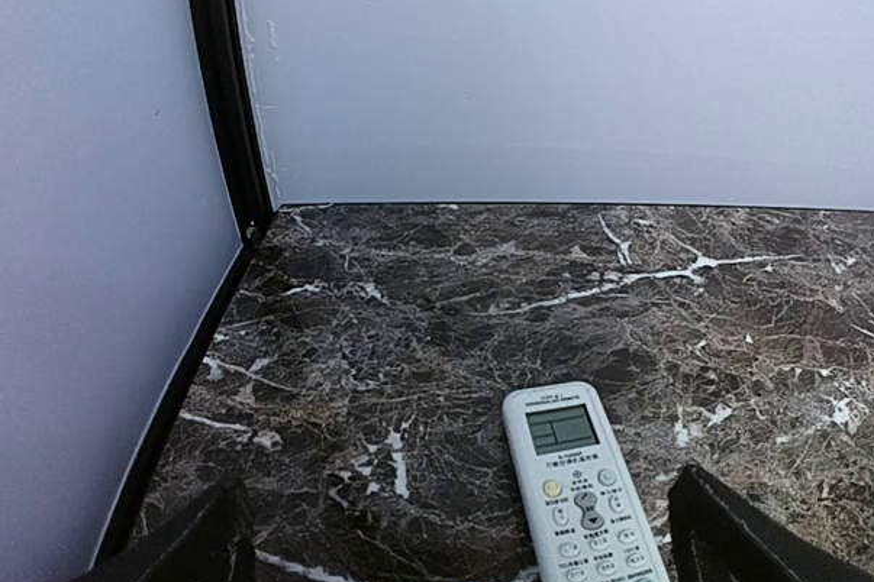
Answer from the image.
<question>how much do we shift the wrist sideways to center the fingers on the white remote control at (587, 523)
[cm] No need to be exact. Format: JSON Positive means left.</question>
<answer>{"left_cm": -5}</answer>
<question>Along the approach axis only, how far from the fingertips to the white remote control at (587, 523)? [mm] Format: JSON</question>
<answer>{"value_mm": 53}</answer>
